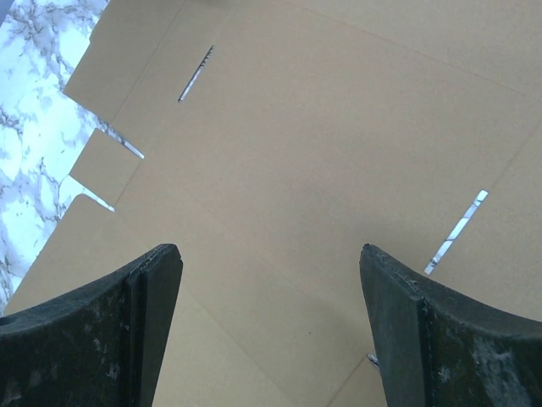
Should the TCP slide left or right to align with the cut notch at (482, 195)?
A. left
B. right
B.
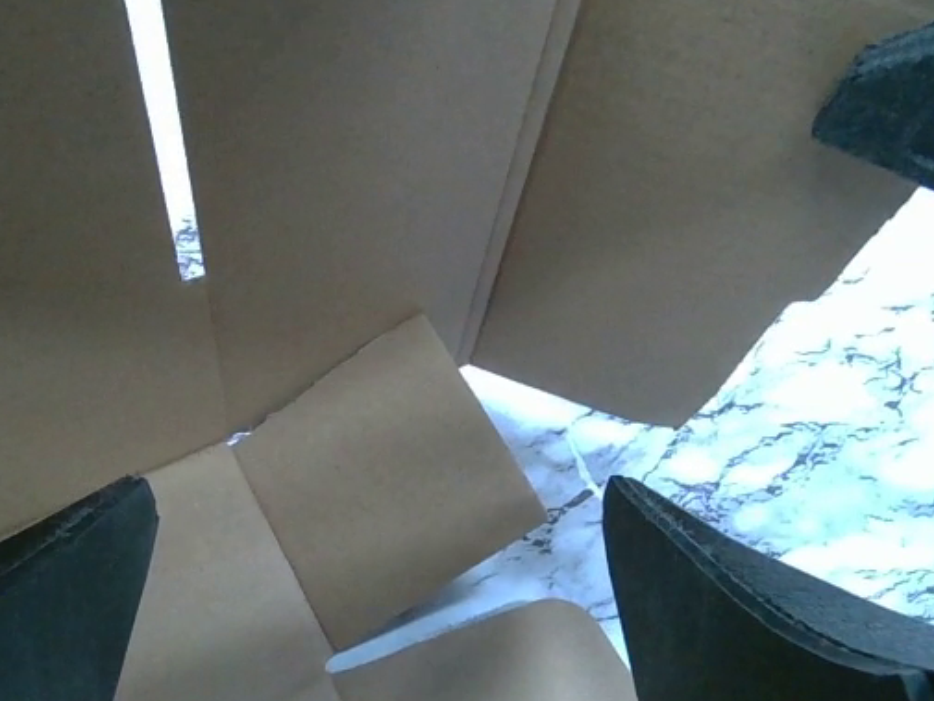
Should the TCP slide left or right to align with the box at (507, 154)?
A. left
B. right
B.
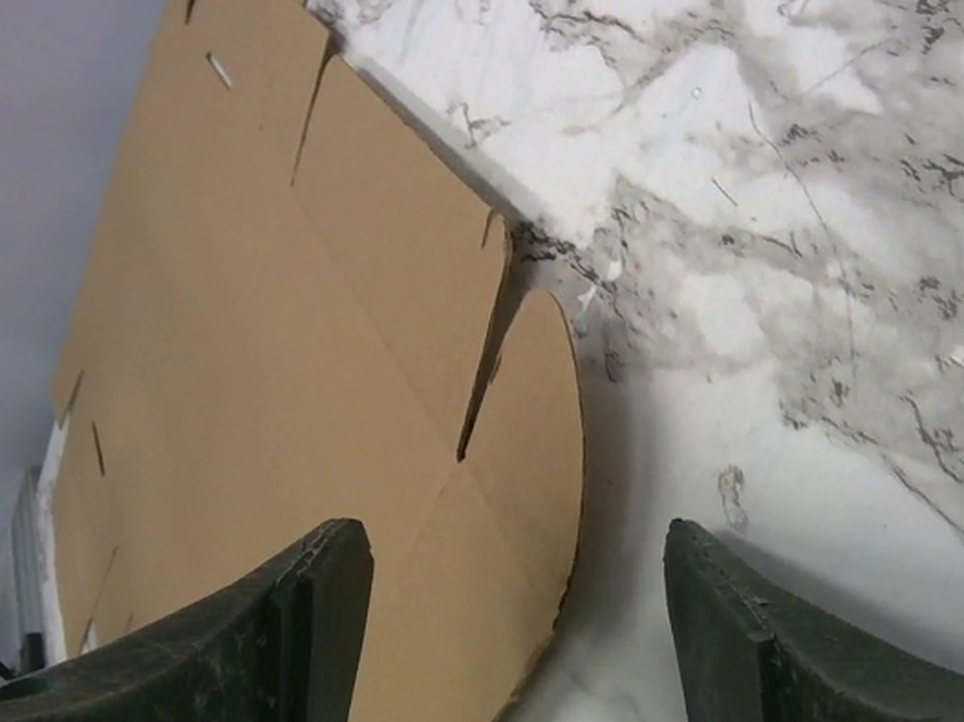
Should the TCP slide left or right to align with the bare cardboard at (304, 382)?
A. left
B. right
A.
